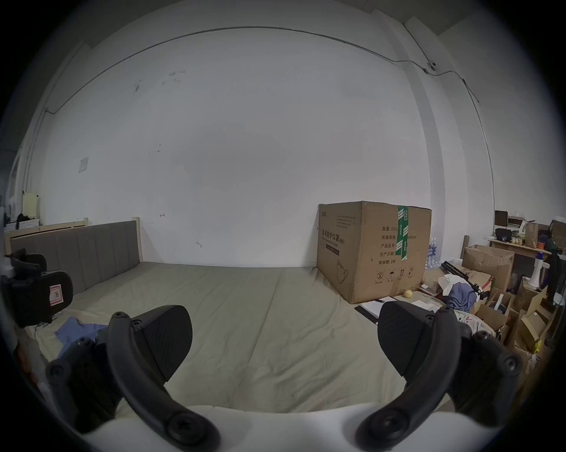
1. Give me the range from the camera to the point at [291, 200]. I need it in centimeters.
It's 124.7cm away.
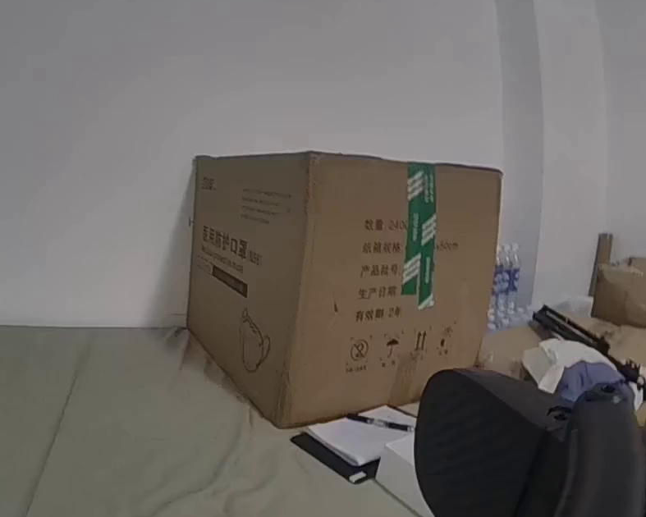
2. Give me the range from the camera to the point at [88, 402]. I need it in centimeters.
It's 76.5cm away.
